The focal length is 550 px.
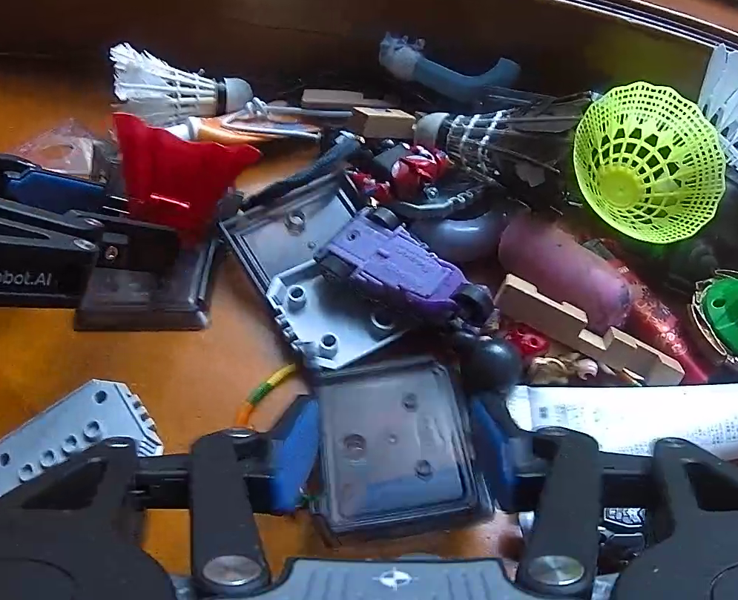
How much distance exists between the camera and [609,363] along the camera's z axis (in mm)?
186

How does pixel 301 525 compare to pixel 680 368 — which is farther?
pixel 680 368

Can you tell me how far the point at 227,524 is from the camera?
69mm

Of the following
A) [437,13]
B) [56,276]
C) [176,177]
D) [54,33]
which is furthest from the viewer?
[54,33]

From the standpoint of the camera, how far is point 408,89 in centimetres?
27.7

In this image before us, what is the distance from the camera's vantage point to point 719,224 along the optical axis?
20.8 cm

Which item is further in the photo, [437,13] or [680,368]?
[437,13]

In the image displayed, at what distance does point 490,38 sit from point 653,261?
5.48 inches

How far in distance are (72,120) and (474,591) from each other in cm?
37.1

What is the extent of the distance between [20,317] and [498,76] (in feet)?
0.827

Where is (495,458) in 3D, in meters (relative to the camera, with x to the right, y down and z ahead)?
(0.025, 0.031, 0.104)

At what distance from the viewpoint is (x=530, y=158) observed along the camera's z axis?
20.2 cm

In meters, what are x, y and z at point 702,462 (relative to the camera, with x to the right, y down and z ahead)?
(0.054, 0.027, 0.076)

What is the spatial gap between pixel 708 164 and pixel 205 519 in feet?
0.662

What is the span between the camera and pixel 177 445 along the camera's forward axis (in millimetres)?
175

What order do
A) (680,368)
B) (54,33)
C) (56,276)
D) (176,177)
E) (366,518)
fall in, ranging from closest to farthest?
1. (56,276)
2. (366,518)
3. (680,368)
4. (176,177)
5. (54,33)

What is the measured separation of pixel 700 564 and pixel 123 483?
8.0cm

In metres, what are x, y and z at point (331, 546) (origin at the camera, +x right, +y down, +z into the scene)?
(-0.012, 0.072, 0.152)

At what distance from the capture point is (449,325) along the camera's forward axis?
18.8 centimetres

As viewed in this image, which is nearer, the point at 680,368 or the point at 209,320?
the point at 680,368

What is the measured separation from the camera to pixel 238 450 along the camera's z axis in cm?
9.6

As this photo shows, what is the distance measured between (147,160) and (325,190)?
0.077m

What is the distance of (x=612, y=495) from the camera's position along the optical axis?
8.5 cm
